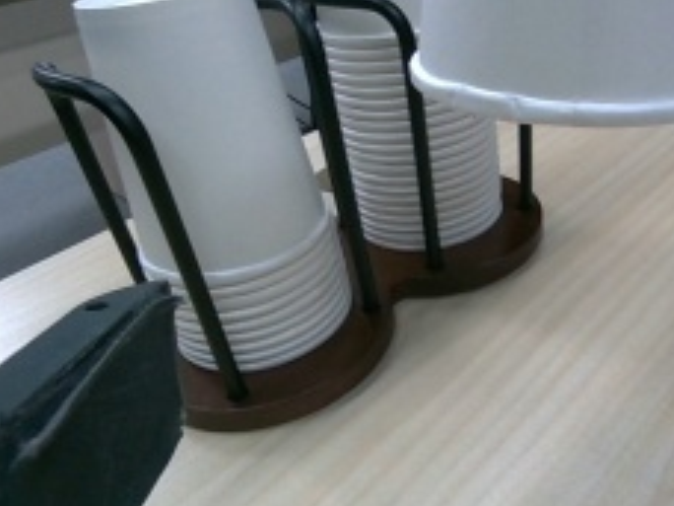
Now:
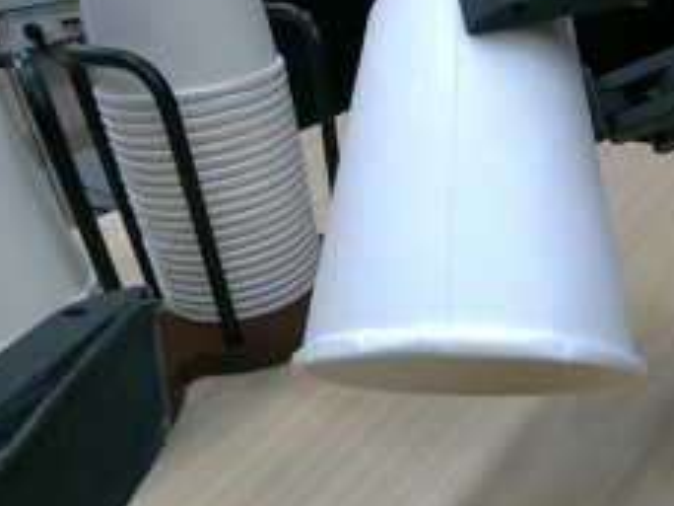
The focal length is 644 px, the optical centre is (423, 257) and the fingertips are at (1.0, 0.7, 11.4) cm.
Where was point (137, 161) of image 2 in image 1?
[357, 98]
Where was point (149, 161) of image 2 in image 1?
[370, 98]
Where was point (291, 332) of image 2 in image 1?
[483, 260]
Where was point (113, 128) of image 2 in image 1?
[336, 66]
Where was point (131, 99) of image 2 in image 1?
[362, 38]
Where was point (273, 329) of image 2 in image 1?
[468, 257]
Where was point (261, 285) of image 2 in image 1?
[461, 215]
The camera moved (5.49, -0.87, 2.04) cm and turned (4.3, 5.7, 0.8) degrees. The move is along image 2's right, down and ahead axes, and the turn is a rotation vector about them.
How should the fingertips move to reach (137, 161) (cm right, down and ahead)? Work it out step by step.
In image 1: (357, 98)
Lens distortion: small
With the camera's turn undone = (357, 98) rotated by (-4.3, -5.7, -0.8) degrees = (291, 148)
Disparity in x = 291 - 137 = 154 px
Pixels from centre = 291 - 423 = -132 px
Depth = (focal length * move right - pixels from centre * move ahead) / disparity = (644 * 5.49 - (-132) * 2.04) / 154 = (3535.56 - (-269.28)) / 154 = 3804.84 / 154 = 24.7 cm
Right of the camera = (x - centre x) * depth / focal length = (137 - 423) * 24.7 / 644 = -11.0 cm
Down from the camera = (y - centre y) * depth / focal length = (161 - 257) * 24.7 / 644 = -3.7 cm
Offset = (right, down, depth) - fingertips = (-11.0, -3.7, 24.7) - (1.0, 0.7, 11.4) = (-12.0, -4.4, 13.3) cm
Is that point where the fingertips would close? no
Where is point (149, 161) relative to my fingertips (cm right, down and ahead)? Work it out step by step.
In image 1: (370, 98)
Lens distortion: small
With the camera's turn undone = (370, 98) rotated by (-4.3, -5.7, -0.8) degrees = (304, 148)
Disparity in x = 304 - 149 = 155 px
Pixels from centre = 304 - 423 = -119 px
Depth = (focal length * move right - pixels from centre * move ahead) / disparity = (644 * 5.49 - (-119) * 2.04) / 155 = (3535.56 - (-242.76)) / 155 = 3778.32 / 155 = 24.4 cm
Right of the camera = (x - centre x) * depth / focal length = (149 - 423) * 24.4 / 644 = -10.4 cm
Down from the camera = (y - centre y) * depth / focal length = (161 - 257) * 24.4 / 644 = -3.6 cm
Offset = (right, down, depth) - fingertips = (-10.4, -3.6, 24.4) - (1.0, 0.7, 11.4) = (-11.4, -4.3, 13.0) cm
Is that point where the fingertips would close? no
